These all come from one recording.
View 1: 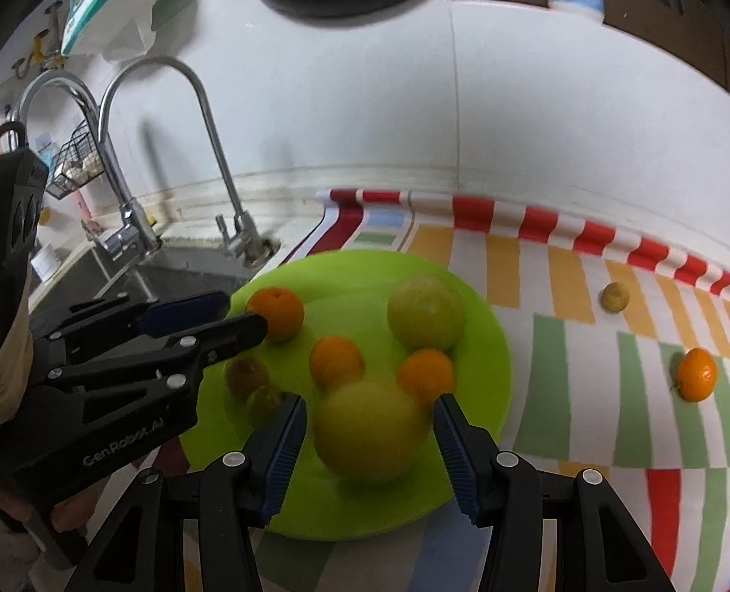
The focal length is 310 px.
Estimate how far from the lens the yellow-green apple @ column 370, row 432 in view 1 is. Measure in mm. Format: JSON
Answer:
{"estimate_mm": 110}
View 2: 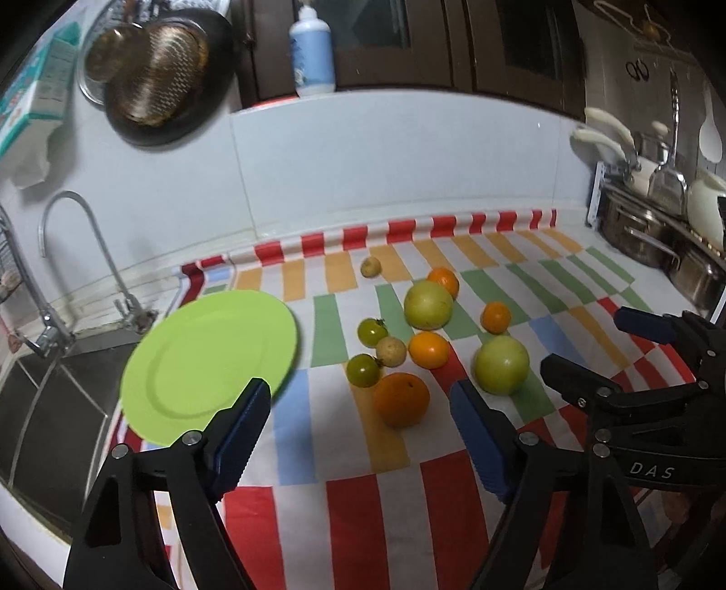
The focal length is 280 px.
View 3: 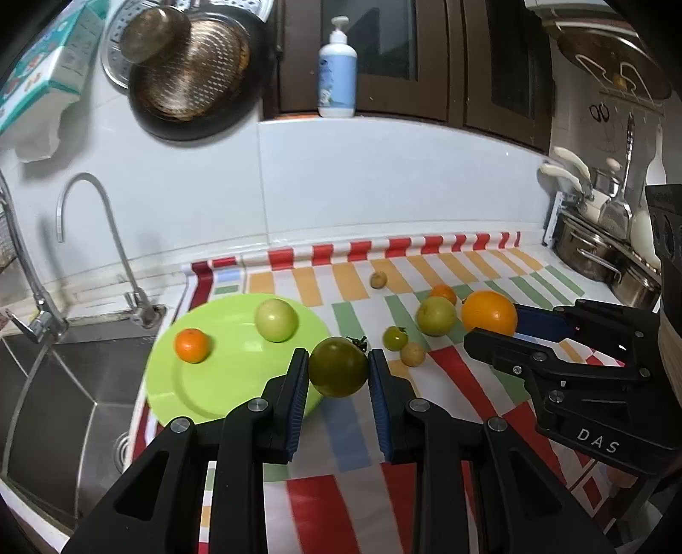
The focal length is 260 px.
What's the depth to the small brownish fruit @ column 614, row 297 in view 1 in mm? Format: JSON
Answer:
{"estimate_mm": 188}
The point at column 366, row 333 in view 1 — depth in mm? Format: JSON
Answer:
{"estimate_mm": 211}
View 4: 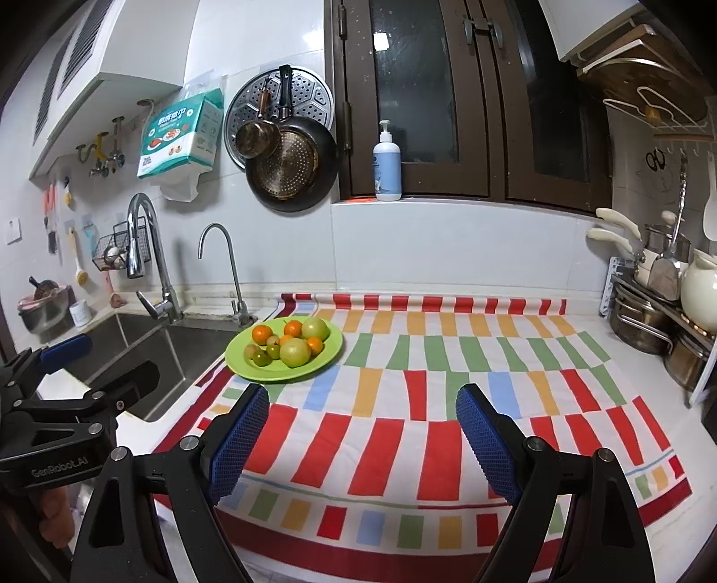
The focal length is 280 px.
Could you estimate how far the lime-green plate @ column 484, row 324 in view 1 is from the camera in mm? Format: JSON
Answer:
{"estimate_mm": 186}
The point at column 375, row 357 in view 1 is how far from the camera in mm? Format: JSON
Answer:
{"estimate_mm": 196}
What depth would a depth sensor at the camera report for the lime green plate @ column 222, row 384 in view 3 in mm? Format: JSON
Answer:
{"estimate_mm": 246}
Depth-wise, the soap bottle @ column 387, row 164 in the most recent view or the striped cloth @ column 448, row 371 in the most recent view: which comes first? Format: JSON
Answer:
{"estimate": "striped cloth"}
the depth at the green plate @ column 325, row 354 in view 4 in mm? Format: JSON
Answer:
{"estimate_mm": 456}
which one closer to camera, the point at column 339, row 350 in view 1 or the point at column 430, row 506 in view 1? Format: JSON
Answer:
{"estimate": "point at column 430, row 506 in view 1"}
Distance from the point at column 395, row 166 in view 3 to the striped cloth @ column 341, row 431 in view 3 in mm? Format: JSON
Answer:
{"estimate_mm": 399}
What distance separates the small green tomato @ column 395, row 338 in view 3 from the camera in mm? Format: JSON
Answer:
{"estimate_mm": 283}
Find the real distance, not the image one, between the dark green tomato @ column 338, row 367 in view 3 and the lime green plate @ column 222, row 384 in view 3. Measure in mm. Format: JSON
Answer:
{"estimate_mm": 195}
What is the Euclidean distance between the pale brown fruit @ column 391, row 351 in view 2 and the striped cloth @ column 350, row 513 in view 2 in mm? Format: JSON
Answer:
{"estimate_mm": 137}
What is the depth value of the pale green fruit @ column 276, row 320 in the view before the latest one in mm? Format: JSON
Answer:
{"estimate_mm": 278}
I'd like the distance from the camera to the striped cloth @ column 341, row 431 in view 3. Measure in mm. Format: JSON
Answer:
{"estimate_mm": 212}
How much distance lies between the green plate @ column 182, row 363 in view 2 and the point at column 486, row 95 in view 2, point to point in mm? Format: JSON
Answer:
{"estimate_mm": 646}
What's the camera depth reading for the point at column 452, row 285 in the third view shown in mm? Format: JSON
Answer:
{"estimate_mm": 406}
